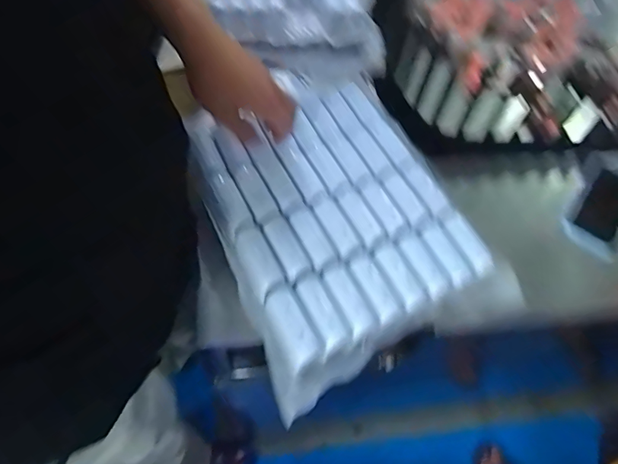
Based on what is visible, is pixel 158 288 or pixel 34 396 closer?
pixel 34 396

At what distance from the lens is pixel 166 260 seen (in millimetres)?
572

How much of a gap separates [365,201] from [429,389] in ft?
3.072

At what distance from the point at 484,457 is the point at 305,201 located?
1124mm

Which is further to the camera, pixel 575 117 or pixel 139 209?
pixel 575 117

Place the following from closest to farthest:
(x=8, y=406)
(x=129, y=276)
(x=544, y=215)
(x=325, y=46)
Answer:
1. (x=8, y=406)
2. (x=129, y=276)
3. (x=544, y=215)
4. (x=325, y=46)

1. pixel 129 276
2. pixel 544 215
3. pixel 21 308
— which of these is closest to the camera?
pixel 21 308

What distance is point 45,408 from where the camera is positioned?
440 mm

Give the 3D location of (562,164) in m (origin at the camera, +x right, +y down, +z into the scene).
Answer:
(0.405, -0.108, 0.682)

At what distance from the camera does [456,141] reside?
2.189 ft

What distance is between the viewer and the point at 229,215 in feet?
1.618

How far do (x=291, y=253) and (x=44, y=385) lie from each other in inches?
11.09

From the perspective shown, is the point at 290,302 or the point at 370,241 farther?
the point at 370,241

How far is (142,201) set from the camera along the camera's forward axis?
0.565 metres

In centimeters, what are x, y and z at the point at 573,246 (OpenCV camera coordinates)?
(38.9, 2.1, 63.1)

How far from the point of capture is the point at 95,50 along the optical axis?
53.3 centimetres

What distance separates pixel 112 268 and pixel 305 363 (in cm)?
27.7

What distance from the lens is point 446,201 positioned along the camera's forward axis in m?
0.523

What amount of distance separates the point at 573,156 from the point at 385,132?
33.4 cm

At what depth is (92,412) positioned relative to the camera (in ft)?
1.531

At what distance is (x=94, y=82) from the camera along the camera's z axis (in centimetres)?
53.8

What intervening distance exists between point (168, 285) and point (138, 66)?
0.279m

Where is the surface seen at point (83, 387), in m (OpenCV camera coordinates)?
(-0.240, 0.165, 0.474)
